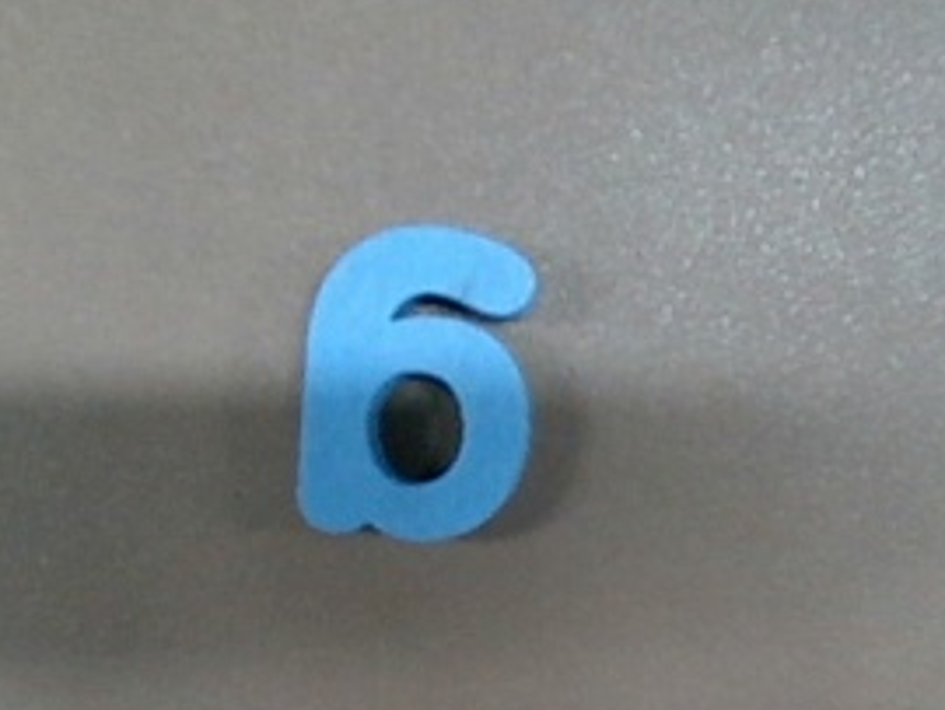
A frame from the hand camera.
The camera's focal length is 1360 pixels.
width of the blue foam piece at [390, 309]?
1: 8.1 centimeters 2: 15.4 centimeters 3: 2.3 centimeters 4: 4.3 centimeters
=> 3
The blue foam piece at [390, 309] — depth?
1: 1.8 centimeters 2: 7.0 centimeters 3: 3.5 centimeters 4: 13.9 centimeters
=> 4
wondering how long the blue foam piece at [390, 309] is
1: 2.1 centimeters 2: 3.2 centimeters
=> 2
